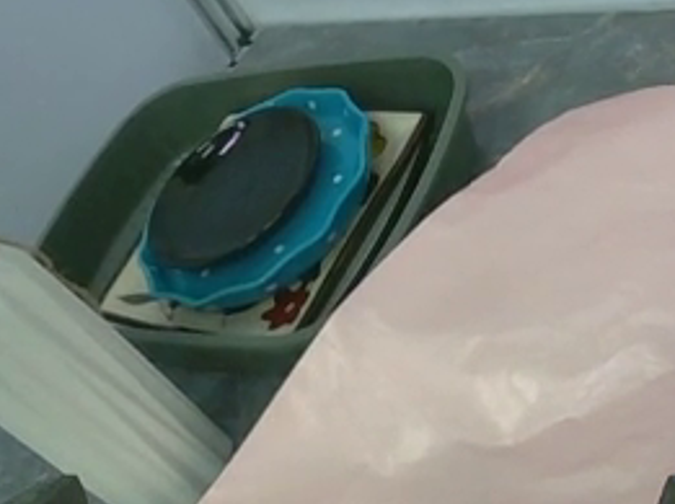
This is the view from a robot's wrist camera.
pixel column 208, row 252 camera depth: 27.5 in
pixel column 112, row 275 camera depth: 32.5 in
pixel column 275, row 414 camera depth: 23.0 in
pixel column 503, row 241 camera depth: 23.1 in
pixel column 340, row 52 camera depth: 36.0 in
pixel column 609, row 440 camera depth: 20.2 in
